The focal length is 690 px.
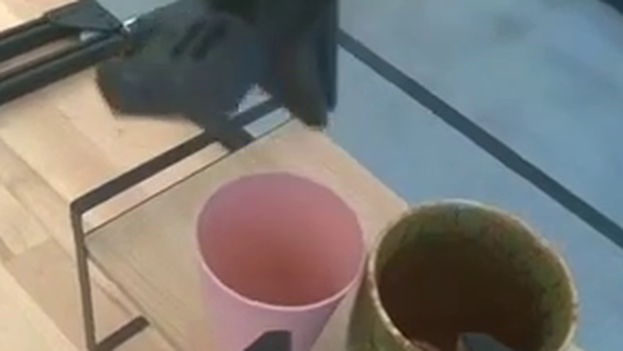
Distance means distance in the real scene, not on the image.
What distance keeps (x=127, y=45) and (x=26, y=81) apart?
0.50 m

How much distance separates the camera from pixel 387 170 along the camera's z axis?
75.31 inches

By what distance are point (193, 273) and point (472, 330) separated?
171 mm

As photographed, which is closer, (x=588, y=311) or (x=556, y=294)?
(x=556, y=294)

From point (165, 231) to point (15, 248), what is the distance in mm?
216

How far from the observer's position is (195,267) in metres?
0.43

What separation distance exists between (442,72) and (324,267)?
1.98 meters

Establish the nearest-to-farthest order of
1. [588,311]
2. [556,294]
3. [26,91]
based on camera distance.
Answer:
1. [556,294]
2. [26,91]
3. [588,311]

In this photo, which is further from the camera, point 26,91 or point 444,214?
point 26,91

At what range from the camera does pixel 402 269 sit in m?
0.36

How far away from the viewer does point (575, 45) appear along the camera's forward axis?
8.178 ft

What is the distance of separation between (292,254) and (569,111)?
2.06 meters

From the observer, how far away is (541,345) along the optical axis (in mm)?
331

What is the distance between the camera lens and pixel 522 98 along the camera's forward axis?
223.5 cm

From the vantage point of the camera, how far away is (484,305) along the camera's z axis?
0.37 metres

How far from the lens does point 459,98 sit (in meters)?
2.18

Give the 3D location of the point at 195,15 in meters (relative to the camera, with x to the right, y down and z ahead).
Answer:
(-0.043, -0.058, 0.263)

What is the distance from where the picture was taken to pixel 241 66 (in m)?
0.25

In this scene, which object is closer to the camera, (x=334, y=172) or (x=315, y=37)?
(x=315, y=37)

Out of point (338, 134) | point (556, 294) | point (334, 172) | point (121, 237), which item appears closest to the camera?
point (556, 294)

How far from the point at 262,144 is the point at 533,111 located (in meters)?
1.85

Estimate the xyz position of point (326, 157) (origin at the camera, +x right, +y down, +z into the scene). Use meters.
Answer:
(0.011, -0.012, 0.520)

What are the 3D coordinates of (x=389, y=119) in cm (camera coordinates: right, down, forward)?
(23.0, -16.0, 206.4)
